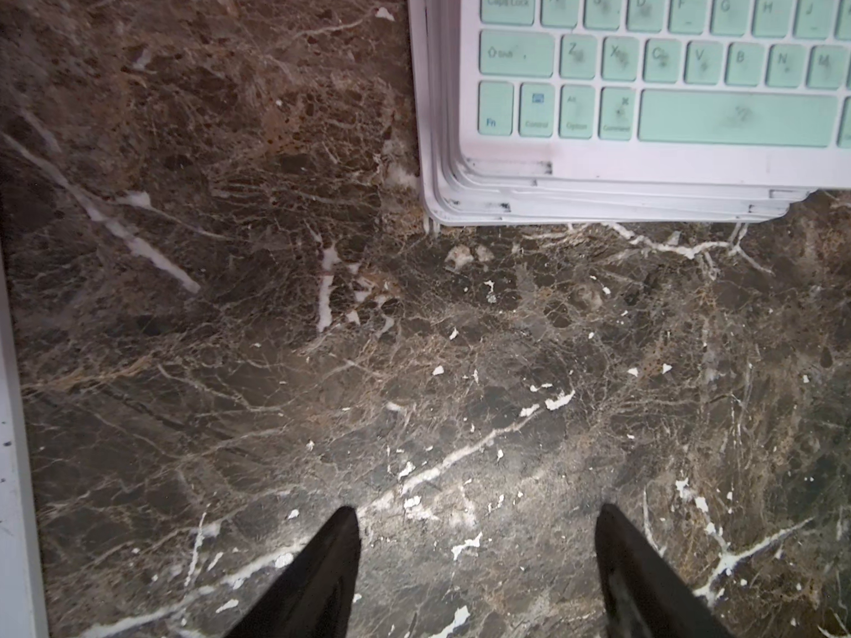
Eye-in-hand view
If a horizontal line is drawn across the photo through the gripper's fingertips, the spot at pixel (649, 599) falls below it.
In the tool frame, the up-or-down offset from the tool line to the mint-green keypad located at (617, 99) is 9.3 cm up.
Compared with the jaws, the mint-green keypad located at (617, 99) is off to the right.
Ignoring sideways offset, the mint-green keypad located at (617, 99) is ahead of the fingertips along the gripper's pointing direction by 12.9 cm.
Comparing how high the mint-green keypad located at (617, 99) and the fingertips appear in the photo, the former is higher.
